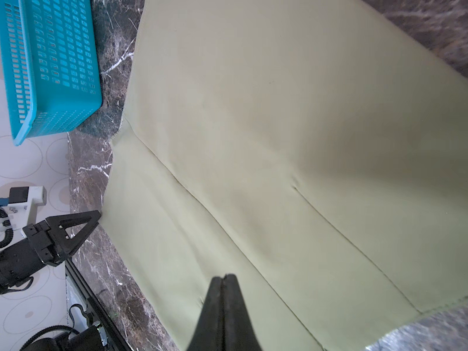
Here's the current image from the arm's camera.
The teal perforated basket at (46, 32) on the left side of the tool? yes
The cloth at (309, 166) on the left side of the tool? no
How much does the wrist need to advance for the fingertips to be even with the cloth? approximately 7.8 cm
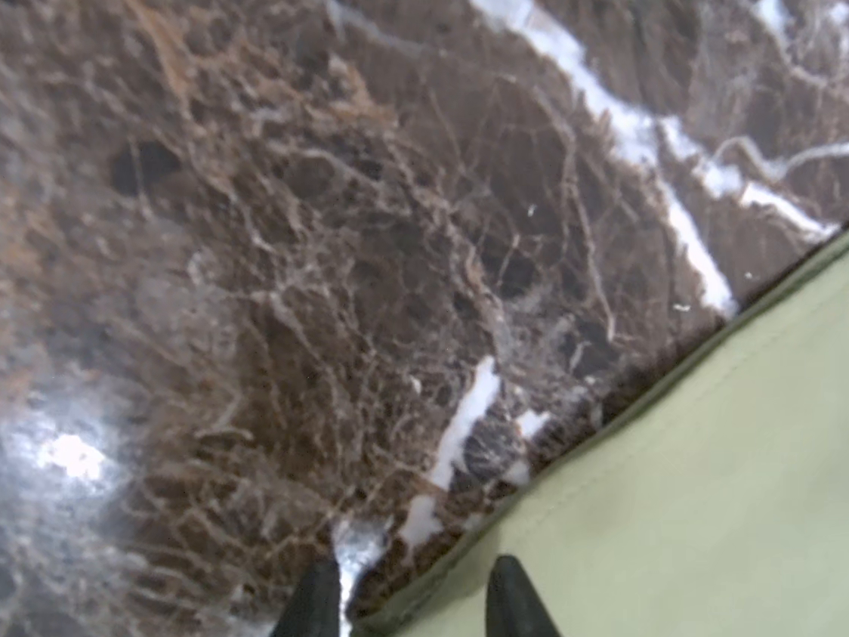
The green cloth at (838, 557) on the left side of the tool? no
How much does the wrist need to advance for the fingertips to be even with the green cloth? approximately 3.2 cm
